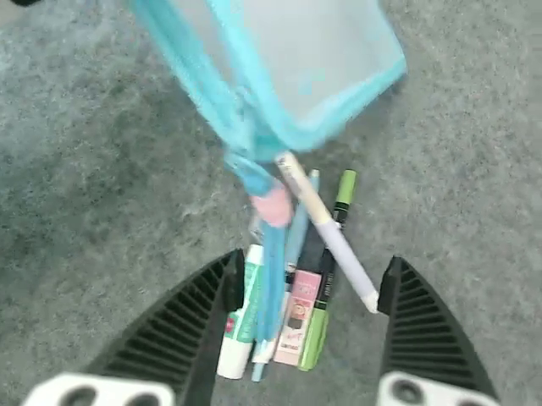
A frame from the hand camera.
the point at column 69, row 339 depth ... 0.23 m
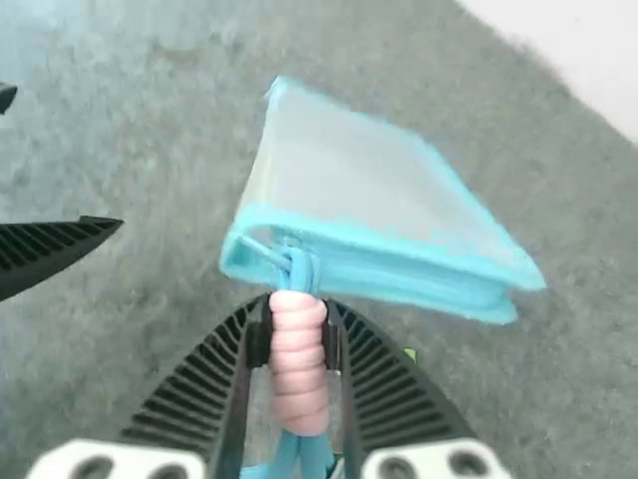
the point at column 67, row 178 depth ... 0.30 m
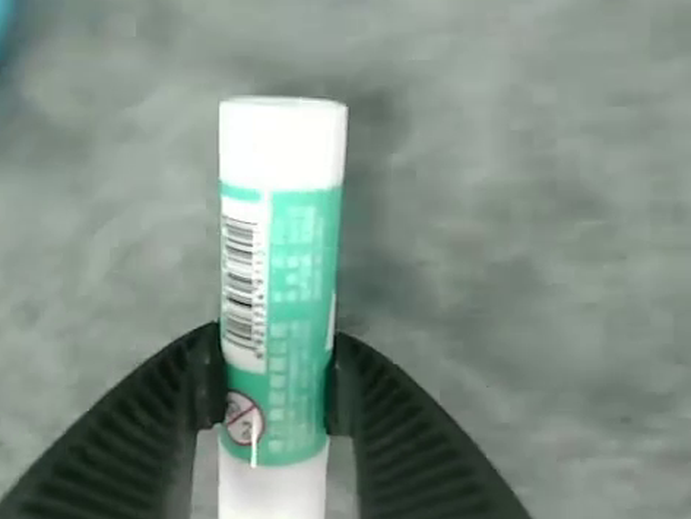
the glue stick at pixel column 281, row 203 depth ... 0.10 m
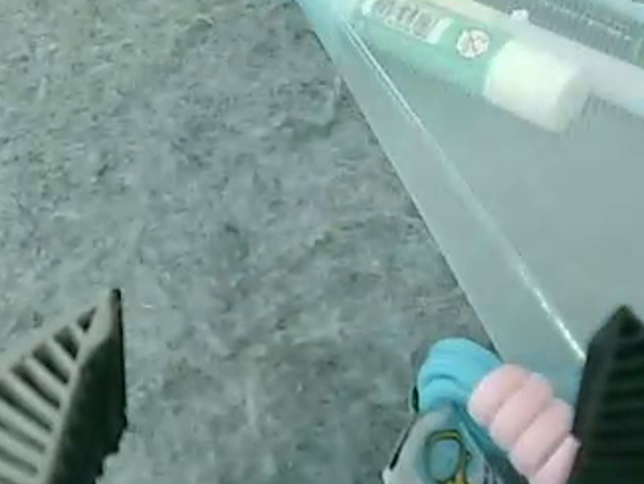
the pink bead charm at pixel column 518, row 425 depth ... 0.17 m
